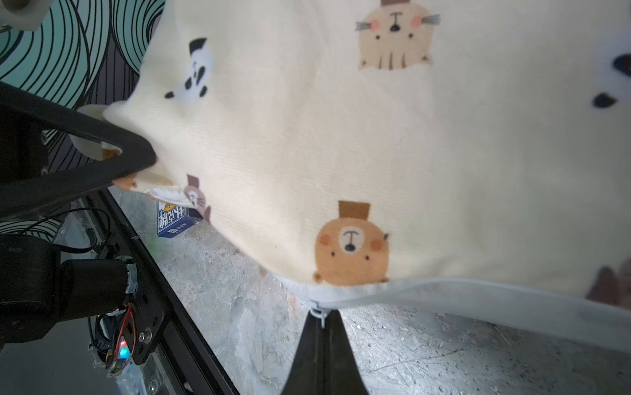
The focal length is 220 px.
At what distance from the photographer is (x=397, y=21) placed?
0.103m

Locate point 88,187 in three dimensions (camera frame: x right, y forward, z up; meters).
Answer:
(-0.128, 0.123, 0.005)

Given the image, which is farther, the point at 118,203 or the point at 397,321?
the point at 118,203

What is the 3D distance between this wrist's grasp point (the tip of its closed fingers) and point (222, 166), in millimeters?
79

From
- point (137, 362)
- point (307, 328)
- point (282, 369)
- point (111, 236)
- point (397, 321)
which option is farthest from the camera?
point (111, 236)

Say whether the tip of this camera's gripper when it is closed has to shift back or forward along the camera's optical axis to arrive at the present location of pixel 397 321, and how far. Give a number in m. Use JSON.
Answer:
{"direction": "forward", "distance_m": 0.069}

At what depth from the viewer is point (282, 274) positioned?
0.087m

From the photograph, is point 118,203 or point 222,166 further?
point 118,203

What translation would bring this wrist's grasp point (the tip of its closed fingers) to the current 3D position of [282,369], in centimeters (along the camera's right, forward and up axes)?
(-3.5, 10.2, -9.2)

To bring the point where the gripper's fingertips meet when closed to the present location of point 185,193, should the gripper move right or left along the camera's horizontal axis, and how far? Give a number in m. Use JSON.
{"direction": "left", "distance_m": 0.076}

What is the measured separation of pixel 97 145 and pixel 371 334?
22.0cm

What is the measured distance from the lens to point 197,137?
10.9 cm

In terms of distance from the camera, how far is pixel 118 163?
12.9 cm

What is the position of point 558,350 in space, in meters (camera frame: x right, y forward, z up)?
(0.137, 0.125, -0.082)

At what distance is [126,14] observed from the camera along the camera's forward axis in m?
0.407

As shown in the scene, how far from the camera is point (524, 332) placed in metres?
0.133

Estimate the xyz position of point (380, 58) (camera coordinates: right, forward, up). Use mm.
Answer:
(29, 100, 58)

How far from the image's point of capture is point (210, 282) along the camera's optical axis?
0.256m

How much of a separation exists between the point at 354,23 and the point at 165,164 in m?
0.124

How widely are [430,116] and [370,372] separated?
0.170 m

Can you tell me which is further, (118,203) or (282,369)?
(118,203)

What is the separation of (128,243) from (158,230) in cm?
9.5

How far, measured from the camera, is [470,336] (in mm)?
143

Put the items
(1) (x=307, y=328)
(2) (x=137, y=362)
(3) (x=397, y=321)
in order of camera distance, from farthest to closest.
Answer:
(2) (x=137, y=362) > (3) (x=397, y=321) > (1) (x=307, y=328)

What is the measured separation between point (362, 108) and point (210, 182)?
2.93 inches

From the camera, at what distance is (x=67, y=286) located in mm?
251

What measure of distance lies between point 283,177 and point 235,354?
215 millimetres
